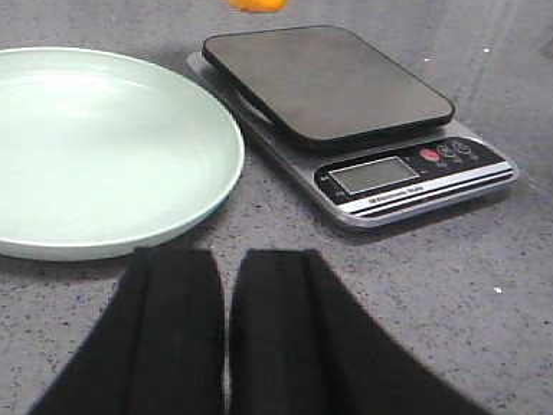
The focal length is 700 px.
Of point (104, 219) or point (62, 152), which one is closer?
point (104, 219)

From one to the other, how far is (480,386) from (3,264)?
0.226 meters

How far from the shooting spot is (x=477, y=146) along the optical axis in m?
0.471

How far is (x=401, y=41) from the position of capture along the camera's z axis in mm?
647

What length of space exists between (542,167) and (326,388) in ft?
1.470

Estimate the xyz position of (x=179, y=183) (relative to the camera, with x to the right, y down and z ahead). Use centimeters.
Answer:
(-5.6, -1.3, 40.3)

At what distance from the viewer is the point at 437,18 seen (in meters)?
0.712

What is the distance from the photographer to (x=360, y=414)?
0.245ft

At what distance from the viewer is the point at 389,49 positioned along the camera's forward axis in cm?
62.7

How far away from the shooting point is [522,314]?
0.376 metres

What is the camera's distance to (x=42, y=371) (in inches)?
11.55

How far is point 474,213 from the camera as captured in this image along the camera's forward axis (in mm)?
438

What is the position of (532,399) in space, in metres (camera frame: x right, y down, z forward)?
(0.113, 0.084, 0.334)

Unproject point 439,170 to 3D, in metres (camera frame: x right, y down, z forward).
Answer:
(0.099, -0.023, 0.439)

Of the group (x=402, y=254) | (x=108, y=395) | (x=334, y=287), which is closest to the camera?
(x=108, y=395)

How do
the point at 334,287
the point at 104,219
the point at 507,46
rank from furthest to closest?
the point at 507,46, the point at 104,219, the point at 334,287

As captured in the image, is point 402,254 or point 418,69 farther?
point 418,69

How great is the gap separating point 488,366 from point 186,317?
277 millimetres

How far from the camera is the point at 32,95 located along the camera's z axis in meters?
0.444

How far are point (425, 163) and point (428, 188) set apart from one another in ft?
0.082

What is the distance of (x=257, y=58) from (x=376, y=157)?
0.119m

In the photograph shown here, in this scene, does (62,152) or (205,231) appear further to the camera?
(62,152)

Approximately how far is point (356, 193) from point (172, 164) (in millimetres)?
109
